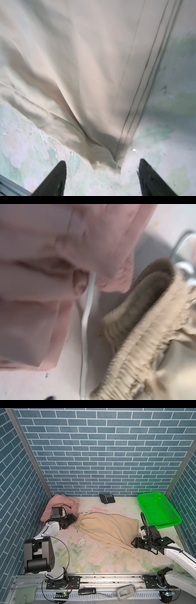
At what distance from the camera does pixel x=21, y=356 appear?
It's 0.115 metres away.
Could you estimate how far pixel x=60, y=311 is from the camera?
About 0.140 metres from the camera.
What depth would a depth sensor at the camera report for pixel x=150, y=211?
Pixel x=150, y=211 sits about 0.127 metres away.
What is the depth value of pixel x=66, y=284?
Approximately 0.127 metres.
Pixel x=161, y=237 is less than 0.11 metres from camera, true?
no
distance camera pixel x=99, y=235
It's roughly 0.109 metres from the lens.
Where along the depth axis is pixel x=149, y=236, counting from the camera?
Looks like 0.211 metres.
